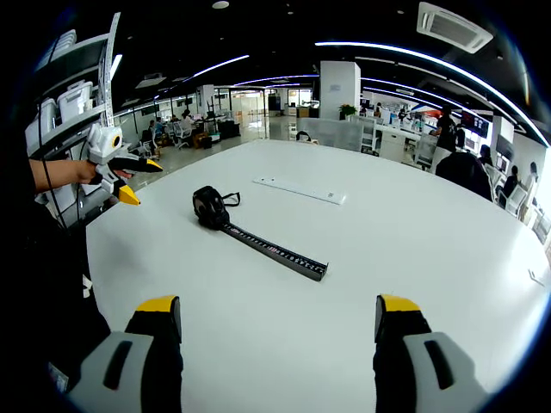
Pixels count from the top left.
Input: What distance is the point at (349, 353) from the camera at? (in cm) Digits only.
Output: 16.9
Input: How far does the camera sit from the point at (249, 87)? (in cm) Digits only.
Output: 509.9
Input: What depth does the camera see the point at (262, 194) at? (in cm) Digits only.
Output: 51.8
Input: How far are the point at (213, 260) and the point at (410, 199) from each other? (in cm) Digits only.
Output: 59.4
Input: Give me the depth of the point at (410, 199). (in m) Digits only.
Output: 0.486
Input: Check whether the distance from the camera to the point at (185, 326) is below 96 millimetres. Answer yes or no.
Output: no
